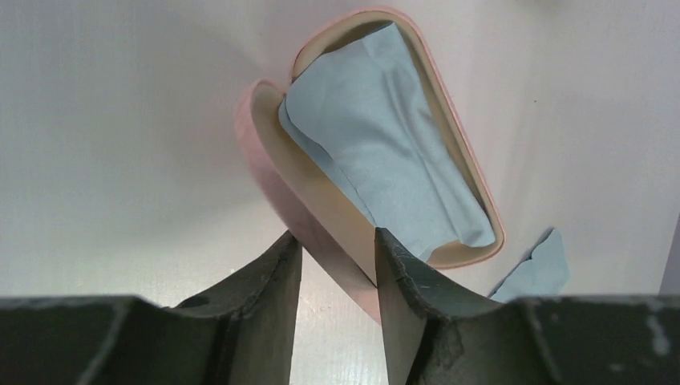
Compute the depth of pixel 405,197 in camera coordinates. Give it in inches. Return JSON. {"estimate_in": 7.8}
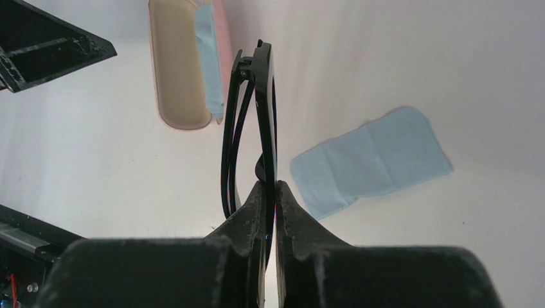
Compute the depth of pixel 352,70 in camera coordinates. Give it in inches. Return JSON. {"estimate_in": 10.8}
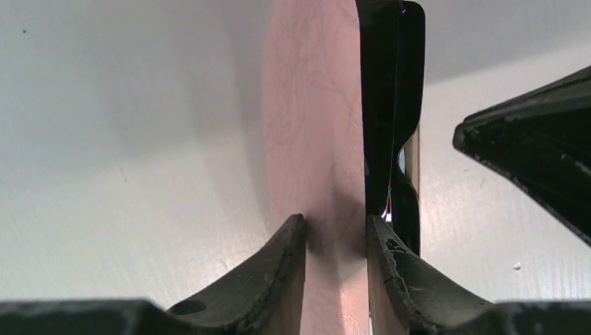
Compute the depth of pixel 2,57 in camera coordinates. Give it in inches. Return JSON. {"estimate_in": 7.5}
